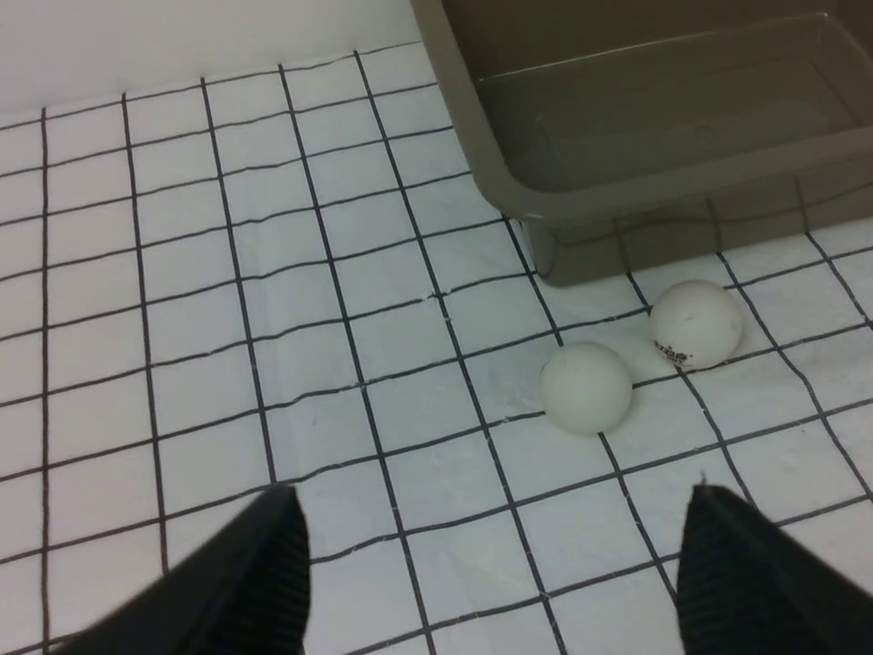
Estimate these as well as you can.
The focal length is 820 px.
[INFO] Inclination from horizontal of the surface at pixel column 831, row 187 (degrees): 77 deg
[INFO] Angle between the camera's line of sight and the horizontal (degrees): 54 deg
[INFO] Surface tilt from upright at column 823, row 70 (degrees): 87 deg
